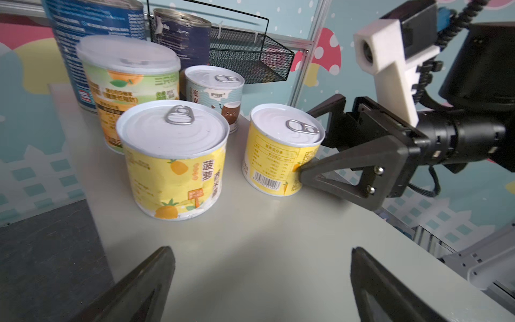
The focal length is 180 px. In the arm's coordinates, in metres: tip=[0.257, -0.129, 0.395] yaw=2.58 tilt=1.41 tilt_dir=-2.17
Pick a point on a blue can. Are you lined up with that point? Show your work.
Blue can: pixel (181, 30)
Going straight down, the gripper lands at: (248, 290)
Offset right in the picture ≈ -0.111 m
Offset up in the picture ≈ 0.225 m
Picture right, in the arm's axes = (cos(yaw), sin(yaw)) = (cos(2.58), sin(2.58)) = (-0.846, 0.533)
Picture up, in the arm's axes = (-sin(yaw), cos(yaw)) = (-0.533, -0.846)
Move = offset right × picture right + offset up × picture up = -0.111 × (-0.846, 0.533) + 0.225 × (-0.533, -0.846) = (-0.026, -0.250) m
New position = tip + move = (0.257, -0.129) + (-0.026, -0.250) = (0.231, -0.379) m
Distance to move = √((-0.026)² + (-0.250)²) = 0.251 m
Lined up (within 0.02 m)? 0.251 ≥ 0.02, so no
